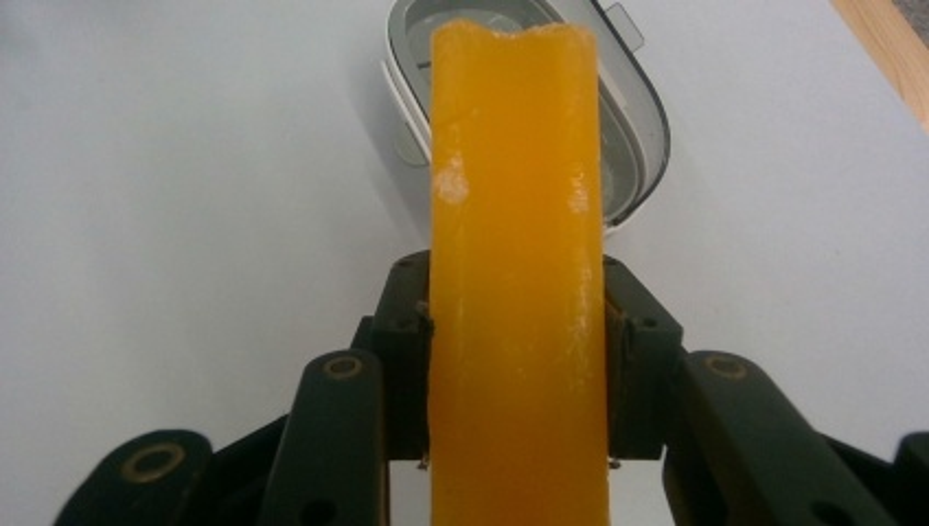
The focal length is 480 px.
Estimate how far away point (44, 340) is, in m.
0.204
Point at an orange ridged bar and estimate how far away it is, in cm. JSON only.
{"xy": [518, 367], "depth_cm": 7.9}
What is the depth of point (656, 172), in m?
0.176
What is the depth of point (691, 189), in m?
0.236
